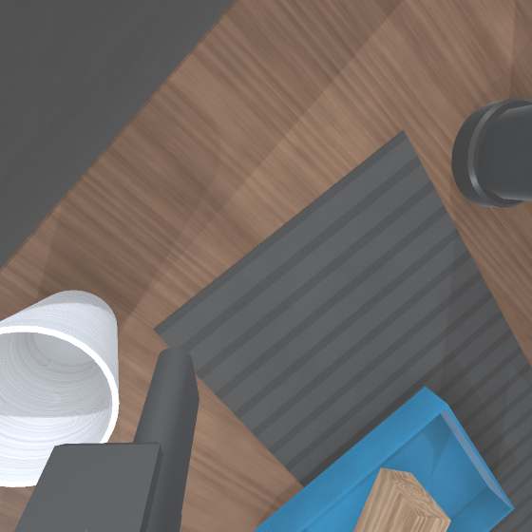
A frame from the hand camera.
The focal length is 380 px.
(1) Looking at the image, is the point at x=33, y=480 situated on the gripper's left or right?
(A) right
(B) left
Solution: (B) left
(2) How far away from the fingertips is the cup?
(A) 25 centimetres
(B) 38 centimetres
(C) 16 centimetres
Solution: (A) 25 centimetres
(3) I'm aiming for the tray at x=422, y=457: left or right from here?
(A) right
(B) left
Solution: (A) right
(4) Determine how far the end effector tips are from the block.
(A) 51 centimetres
(B) 14 centimetres
(C) 33 centimetres
(D) 21 centimetres
Solution: (C) 33 centimetres
(5) Do we move right or left to line up with the point at x=281, y=273?
(A) right
(B) left
Solution: (B) left
(6) What distance along the pointing axis separates the jaws from the tray?
(A) 31 centimetres
(B) 62 centimetres
(C) 8 centimetres
(D) 15 centimetres
Solution: (D) 15 centimetres
(7) Report fingertip-to-point at x=312, y=353 range.
(A) 8 centimetres
(B) 25 centimetres
(C) 44 centimetres
(D) 14 centimetres
Solution: (B) 25 centimetres
